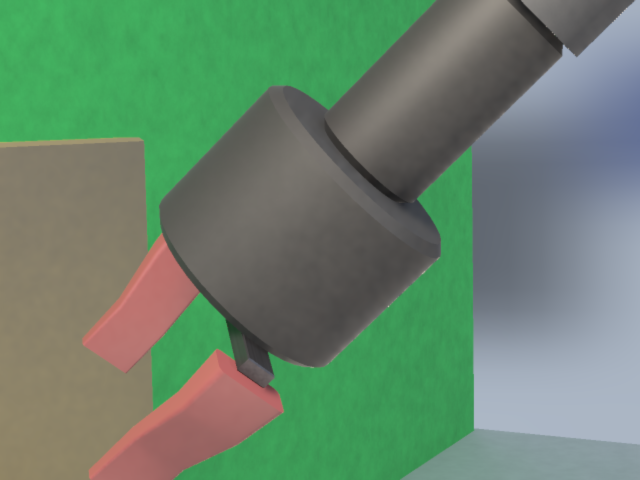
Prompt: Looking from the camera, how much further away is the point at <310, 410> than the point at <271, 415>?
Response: About 141.9 in.

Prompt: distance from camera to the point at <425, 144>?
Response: About 16.7 in.

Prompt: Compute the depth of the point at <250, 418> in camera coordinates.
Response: About 16.5 in.

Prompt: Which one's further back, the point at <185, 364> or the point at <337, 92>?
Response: The point at <337, 92>.

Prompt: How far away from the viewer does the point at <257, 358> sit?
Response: About 16.5 in.

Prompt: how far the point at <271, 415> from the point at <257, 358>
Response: About 0.7 in.

